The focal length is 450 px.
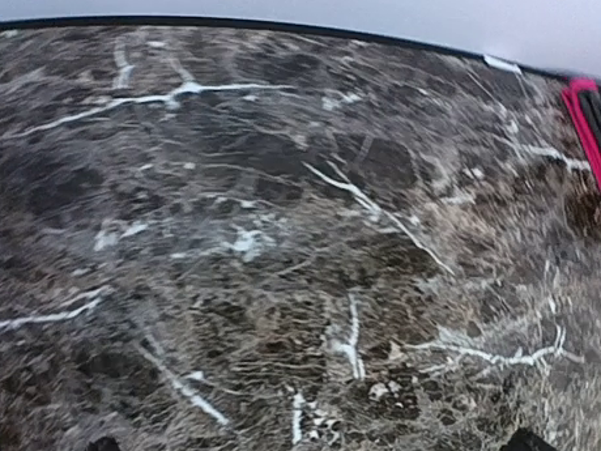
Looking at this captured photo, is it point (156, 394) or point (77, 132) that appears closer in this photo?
point (156, 394)

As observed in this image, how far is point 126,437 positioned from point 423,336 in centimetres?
25.5

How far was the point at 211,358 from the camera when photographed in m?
0.319

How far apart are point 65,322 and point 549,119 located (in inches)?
23.84

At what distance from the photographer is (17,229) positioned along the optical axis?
1.028ft

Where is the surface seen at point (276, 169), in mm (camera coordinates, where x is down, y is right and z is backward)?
(-49, -21, -393)

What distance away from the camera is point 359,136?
0.431 metres

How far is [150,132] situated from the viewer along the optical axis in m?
0.375

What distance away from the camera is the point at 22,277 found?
301 mm

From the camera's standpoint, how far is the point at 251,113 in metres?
0.409

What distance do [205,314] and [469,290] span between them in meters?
0.241

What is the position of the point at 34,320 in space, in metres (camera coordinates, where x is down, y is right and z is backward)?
(0.072, -0.201, -0.292)

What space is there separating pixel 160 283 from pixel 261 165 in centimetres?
13.6

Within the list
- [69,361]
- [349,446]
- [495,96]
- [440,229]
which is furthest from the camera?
[495,96]

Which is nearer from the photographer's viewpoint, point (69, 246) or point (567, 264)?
point (69, 246)

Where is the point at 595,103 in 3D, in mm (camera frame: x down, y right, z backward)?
(-168, 405, -510)

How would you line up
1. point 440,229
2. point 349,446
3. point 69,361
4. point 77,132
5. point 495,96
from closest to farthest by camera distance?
point 69,361 < point 349,446 < point 77,132 < point 440,229 < point 495,96

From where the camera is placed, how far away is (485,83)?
52.2 cm

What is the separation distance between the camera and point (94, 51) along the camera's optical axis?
1.284ft

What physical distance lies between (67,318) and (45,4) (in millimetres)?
339

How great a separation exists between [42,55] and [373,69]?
0.351m

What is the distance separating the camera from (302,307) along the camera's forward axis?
0.352 metres

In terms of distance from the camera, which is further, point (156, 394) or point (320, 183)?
point (320, 183)
